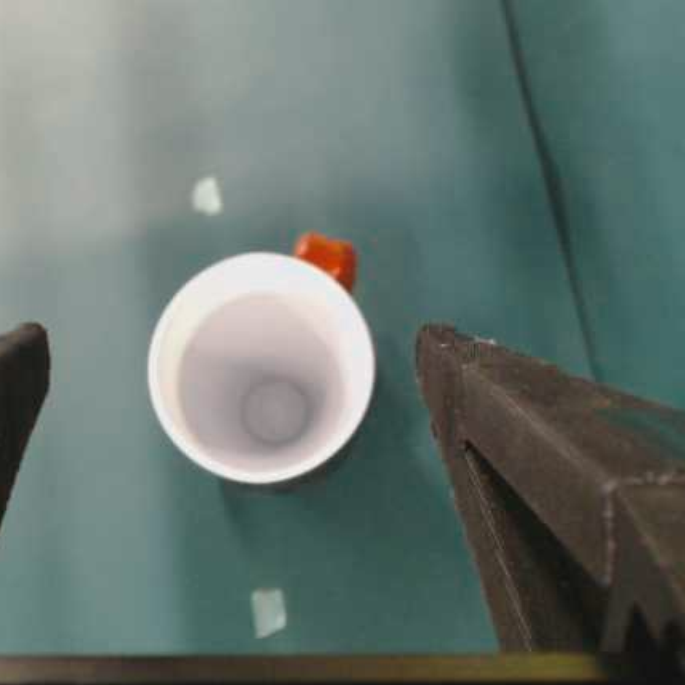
The width of the cup @ [264, 368] is 8.0 cm.
